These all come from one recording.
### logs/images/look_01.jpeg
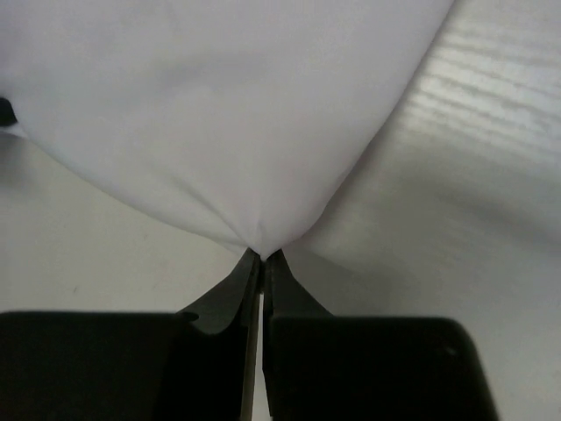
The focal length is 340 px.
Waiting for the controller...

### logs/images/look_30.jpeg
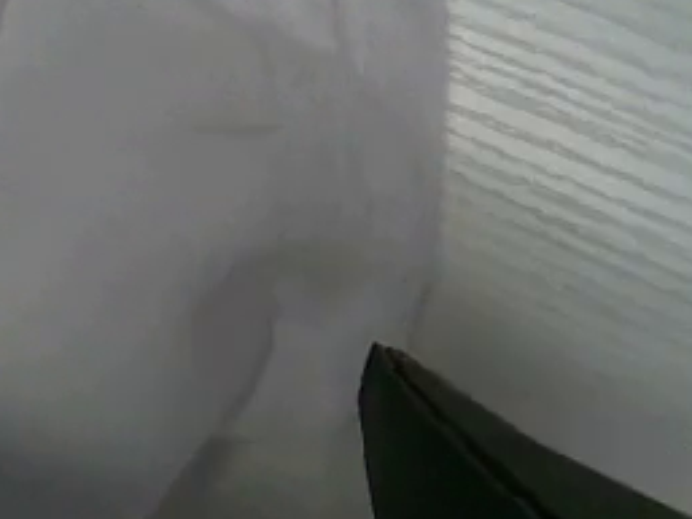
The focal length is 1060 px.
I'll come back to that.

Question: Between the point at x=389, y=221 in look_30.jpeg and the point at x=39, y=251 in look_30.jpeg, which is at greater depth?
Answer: the point at x=389, y=221 in look_30.jpeg

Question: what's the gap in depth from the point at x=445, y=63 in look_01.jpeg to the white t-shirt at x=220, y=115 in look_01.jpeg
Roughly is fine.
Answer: 3 centimetres

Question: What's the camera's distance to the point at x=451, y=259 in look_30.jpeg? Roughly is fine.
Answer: 17 centimetres

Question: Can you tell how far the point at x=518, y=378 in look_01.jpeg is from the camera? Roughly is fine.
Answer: 13 centimetres

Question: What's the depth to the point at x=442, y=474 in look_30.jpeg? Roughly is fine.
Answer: 11 centimetres

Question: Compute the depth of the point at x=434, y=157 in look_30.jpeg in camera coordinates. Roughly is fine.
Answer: 17 centimetres

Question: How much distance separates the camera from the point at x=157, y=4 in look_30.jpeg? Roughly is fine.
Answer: 15 centimetres

